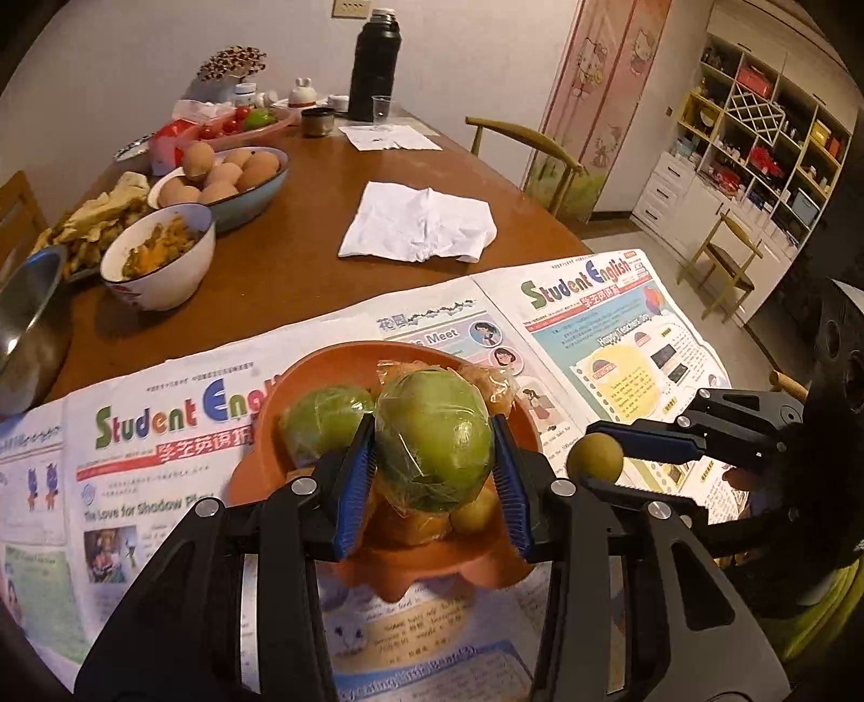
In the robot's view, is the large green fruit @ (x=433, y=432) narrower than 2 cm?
no
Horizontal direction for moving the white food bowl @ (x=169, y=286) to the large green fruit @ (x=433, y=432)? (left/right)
right
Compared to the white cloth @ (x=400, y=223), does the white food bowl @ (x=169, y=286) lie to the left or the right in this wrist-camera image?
left
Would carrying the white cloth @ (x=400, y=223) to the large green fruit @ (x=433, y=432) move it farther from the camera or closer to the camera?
closer
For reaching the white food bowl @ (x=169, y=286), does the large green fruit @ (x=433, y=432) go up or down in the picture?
up
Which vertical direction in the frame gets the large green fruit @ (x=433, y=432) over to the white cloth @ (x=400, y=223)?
up
